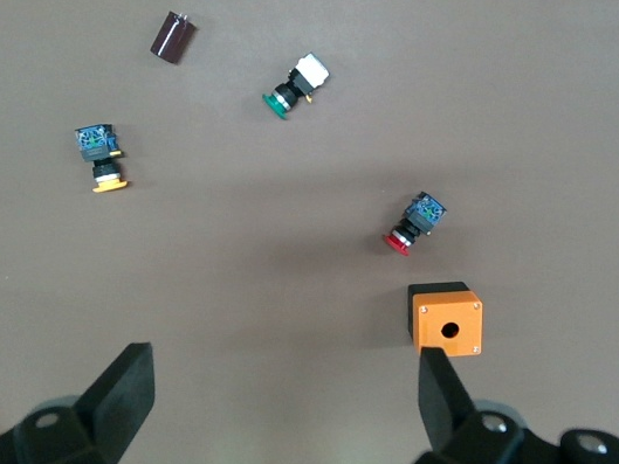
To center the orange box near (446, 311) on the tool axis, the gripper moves 7 in right and 5 in down.
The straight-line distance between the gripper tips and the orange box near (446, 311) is 16 in.
